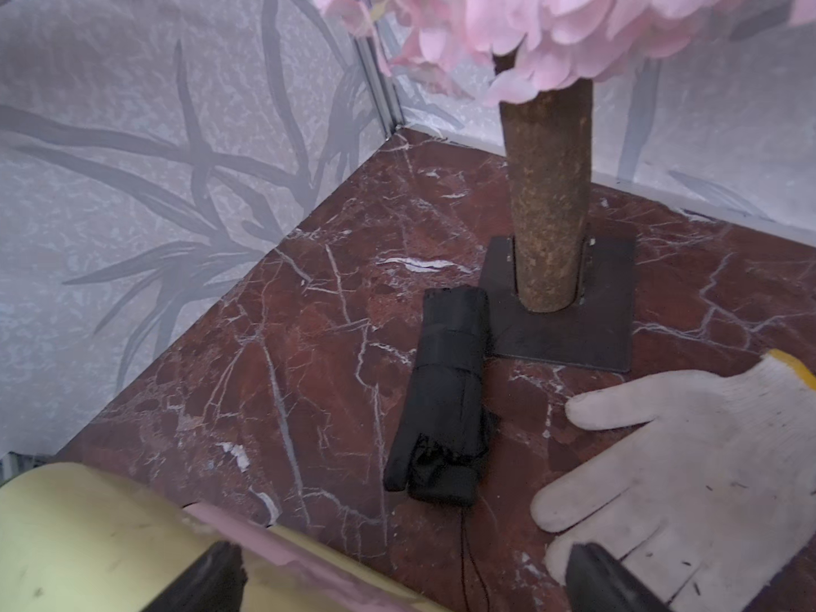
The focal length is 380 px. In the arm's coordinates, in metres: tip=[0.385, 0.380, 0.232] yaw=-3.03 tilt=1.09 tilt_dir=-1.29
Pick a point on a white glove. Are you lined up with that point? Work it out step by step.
White glove: pixel (706, 468)
Spot straight below the gripper: (501, 598)
Gap right in the image ~ 0.150 m
Gap up in the image ~ 0.071 m
Image right, in the arm's axes = (cos(yaw), sin(yaw)) = (cos(-3.03), sin(-3.03)) = (-0.994, -0.111)
Image up, in the arm's axes = (-sin(yaw), cos(yaw)) = (0.111, -0.994)
Move = gap right * image right + gap up * image up = 0.150 * (-0.994, -0.111) + 0.071 * (0.111, -0.994) = (-0.141, -0.087) m
Target = tip + move = (0.385, 0.380) + (-0.141, -0.087) = (0.244, 0.293) m
Length of the move = sqrt((-0.141)**2 + (-0.087)**2) = 0.166 m
Lined up (within 0.02 m)? 0.166 >= 0.02, so no
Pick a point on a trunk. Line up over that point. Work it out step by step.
Trunk: pixel (549, 193)
Spot straight below the gripper: (501, 598)
Gap right in the image ~ 0.074 m
Gap up in the image ~ 0.207 m
Image right, in the arm's axes = (cos(yaw), sin(yaw)) = (cos(-3.03), sin(-3.03)) = (-0.994, -0.111)
Image up, in the arm's axes = (-sin(yaw), cos(yaw)) = (0.111, -0.994)
Move = gap right * image right + gap up * image up = 0.074 * (-0.994, -0.111) + 0.207 * (0.111, -0.994) = (-0.051, -0.214) m
Target = tip + move = (0.385, 0.380) + (-0.051, -0.214) = (0.334, 0.166) m
Length of the move = sqrt((-0.051)**2 + (-0.214)**2) = 0.220 m
Lined up to begin with (within 0.02 m)? 0.220 >= 0.02, so no
